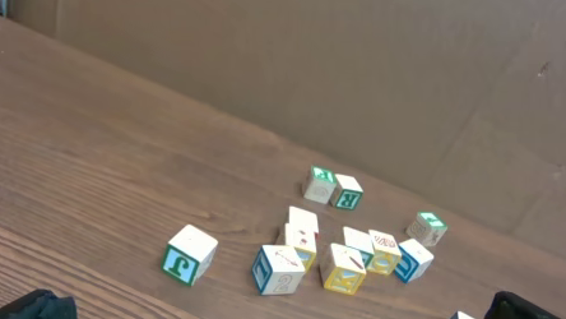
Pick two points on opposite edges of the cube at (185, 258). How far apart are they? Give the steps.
Physical size ≈ 3.9 cm
Endpoints: (176, 277), (201, 231)
Size in the image = sqrt((201 - 176)^2 + (277 - 231)^2) = 52 px
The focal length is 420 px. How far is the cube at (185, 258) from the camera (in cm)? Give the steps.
Distance from the camera = focal length * physical size / size in the image = 420 * 3.9 / 52 = 31.5 cm
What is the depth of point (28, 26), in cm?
69.0
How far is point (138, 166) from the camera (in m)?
0.43
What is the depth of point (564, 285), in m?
0.53
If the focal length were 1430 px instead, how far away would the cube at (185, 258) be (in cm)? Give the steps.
Distance from the camera = focal length * physical size / size in the image = 1430 * 3.9 / 52 = 107.2 cm
